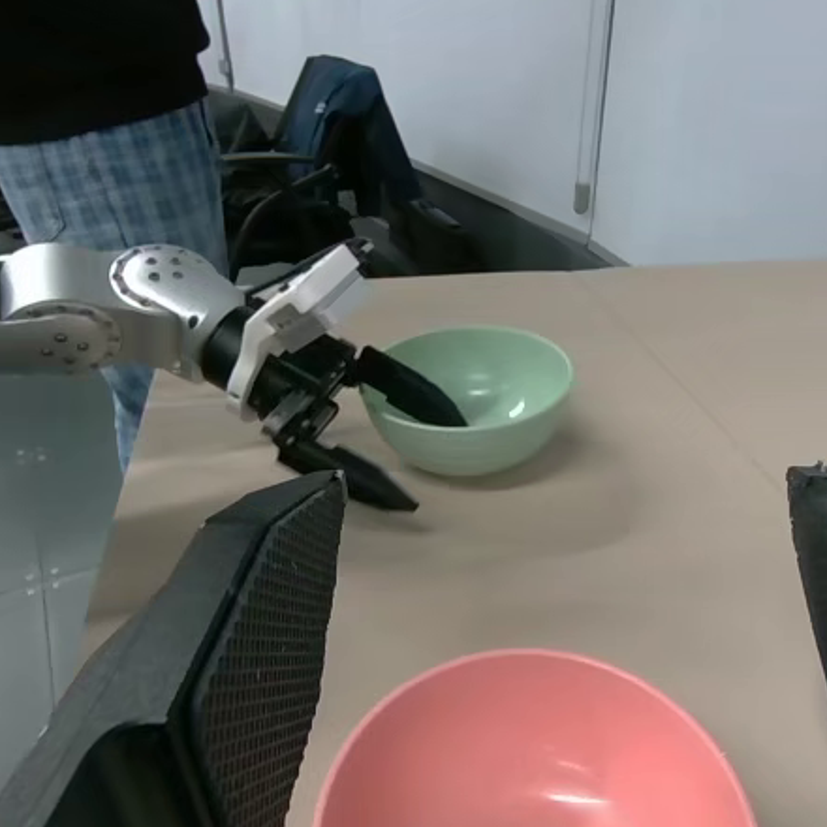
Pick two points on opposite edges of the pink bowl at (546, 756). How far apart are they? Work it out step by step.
Actual size ~ 12.5 cm
Endpoints: (339, 756), (722, 756)
Apparent size = 722 - 339 = 383 px
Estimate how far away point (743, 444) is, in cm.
50.4
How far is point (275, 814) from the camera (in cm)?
7.5
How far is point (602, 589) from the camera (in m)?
0.379
